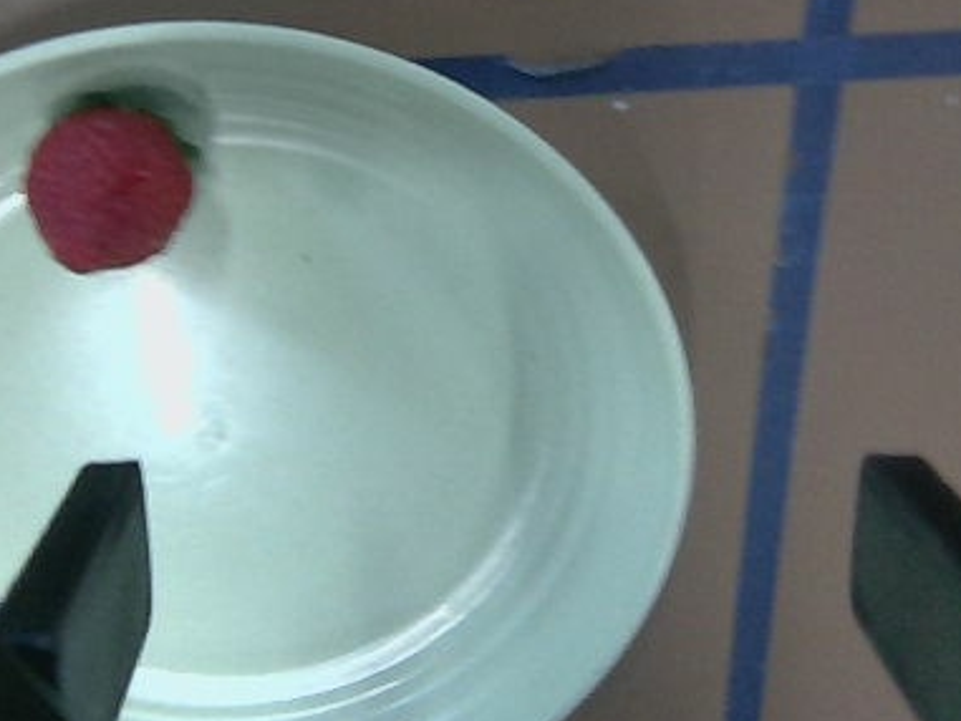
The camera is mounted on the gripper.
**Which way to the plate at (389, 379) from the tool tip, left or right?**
Left.

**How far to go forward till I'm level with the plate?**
9.1 cm.

